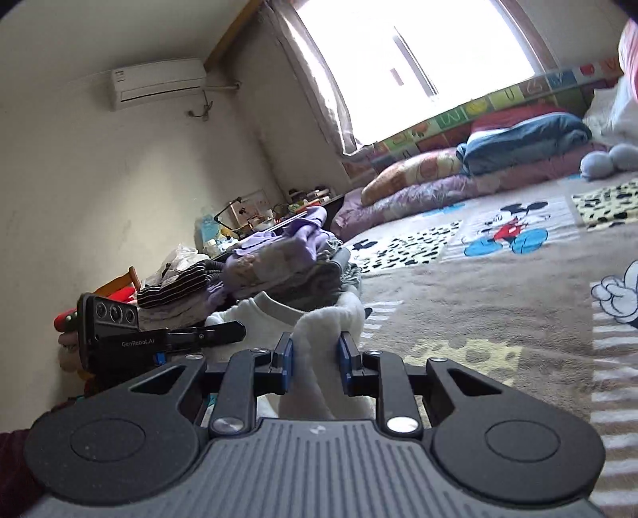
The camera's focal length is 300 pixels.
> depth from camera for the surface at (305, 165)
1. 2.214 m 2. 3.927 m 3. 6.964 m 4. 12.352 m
1
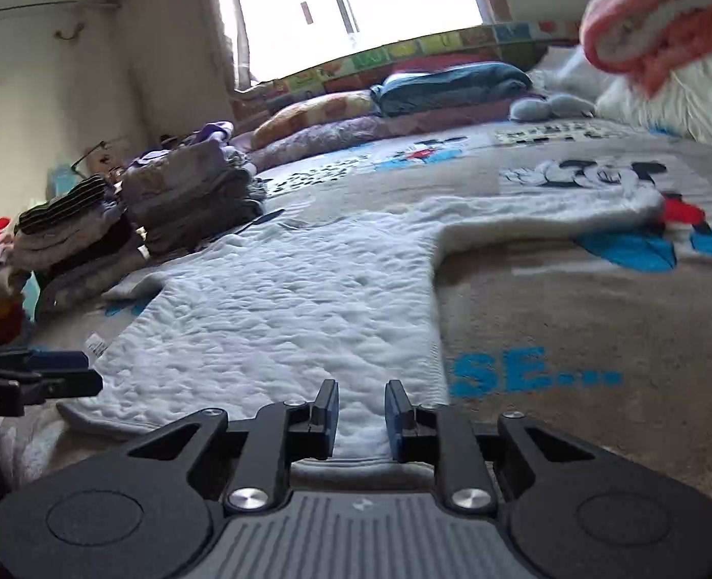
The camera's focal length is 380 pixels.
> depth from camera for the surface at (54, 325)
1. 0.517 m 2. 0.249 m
1
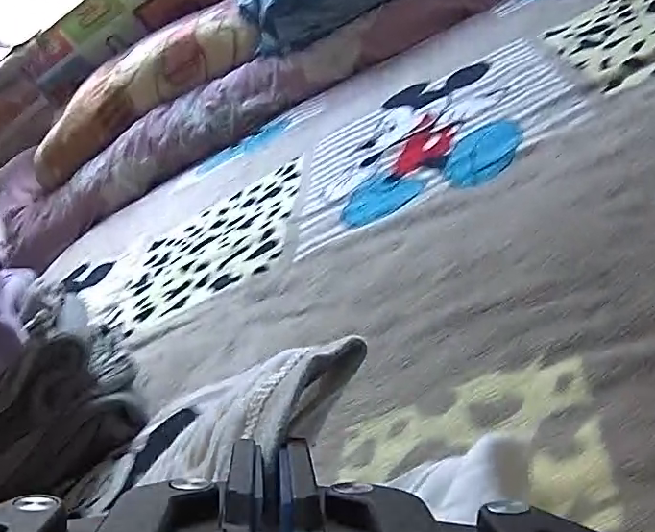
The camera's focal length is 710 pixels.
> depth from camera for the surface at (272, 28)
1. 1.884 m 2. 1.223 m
2
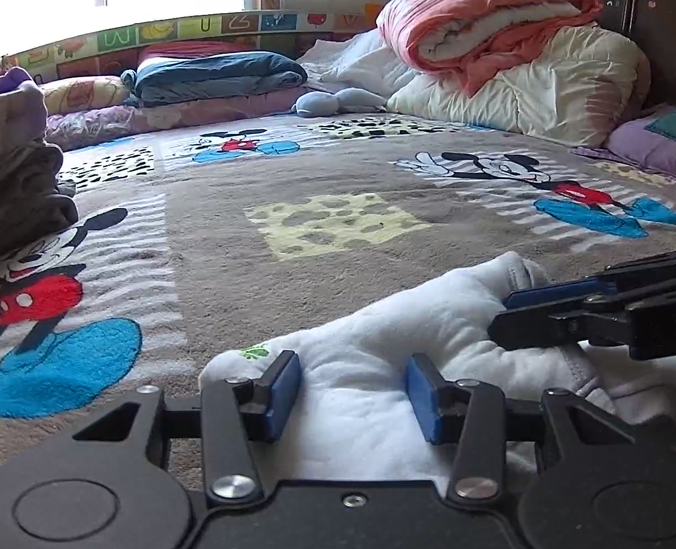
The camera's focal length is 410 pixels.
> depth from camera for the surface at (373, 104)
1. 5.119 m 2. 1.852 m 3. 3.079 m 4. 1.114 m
4
